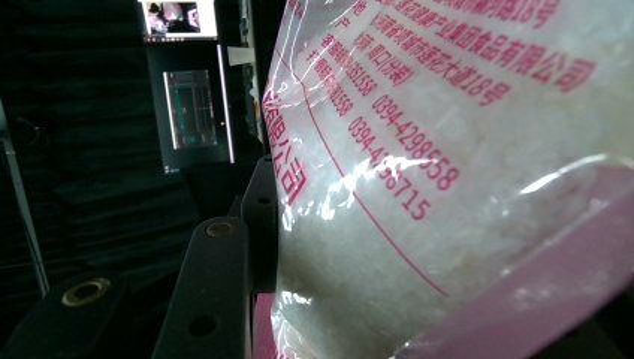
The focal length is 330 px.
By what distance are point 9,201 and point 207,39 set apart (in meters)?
1.977

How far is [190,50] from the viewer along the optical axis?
5.838ft

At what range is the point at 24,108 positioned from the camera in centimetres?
224.1

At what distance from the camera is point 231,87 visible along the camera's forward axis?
179.7cm

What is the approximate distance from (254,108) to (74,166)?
5.622ft

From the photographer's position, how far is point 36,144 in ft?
7.567

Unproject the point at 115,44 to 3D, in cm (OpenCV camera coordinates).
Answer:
(-138.7, -93.6, 222.1)

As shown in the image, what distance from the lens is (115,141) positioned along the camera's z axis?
7.786 feet

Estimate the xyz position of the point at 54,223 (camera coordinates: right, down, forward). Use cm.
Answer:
(-200.3, 33.5, 245.6)

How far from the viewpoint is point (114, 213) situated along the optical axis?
2497 millimetres

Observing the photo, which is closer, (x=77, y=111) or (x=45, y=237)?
(x=77, y=111)

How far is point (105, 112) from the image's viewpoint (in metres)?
2.317

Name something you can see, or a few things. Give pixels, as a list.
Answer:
- bag [464,172]

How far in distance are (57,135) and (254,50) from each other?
187.4 cm

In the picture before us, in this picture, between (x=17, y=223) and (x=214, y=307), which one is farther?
(x=17, y=223)

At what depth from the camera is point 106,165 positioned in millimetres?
2409

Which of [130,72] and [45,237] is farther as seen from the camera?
[45,237]

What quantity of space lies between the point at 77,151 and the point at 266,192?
2.860 metres
